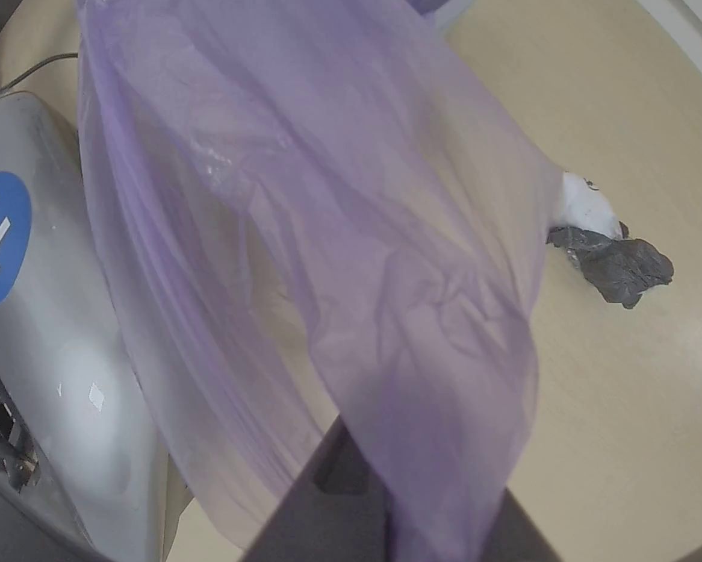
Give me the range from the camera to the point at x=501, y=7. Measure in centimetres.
~31.3 centimetres
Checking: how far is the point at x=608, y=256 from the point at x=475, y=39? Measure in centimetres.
~34.0 centimetres
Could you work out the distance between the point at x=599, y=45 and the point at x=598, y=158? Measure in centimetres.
~20.0 centimetres
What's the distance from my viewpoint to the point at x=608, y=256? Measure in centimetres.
~27.9 centimetres
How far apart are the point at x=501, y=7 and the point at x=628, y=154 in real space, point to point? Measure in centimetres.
~29.6 centimetres
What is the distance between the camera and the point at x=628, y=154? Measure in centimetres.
~32.3 centimetres
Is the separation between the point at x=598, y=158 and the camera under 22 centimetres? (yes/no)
No
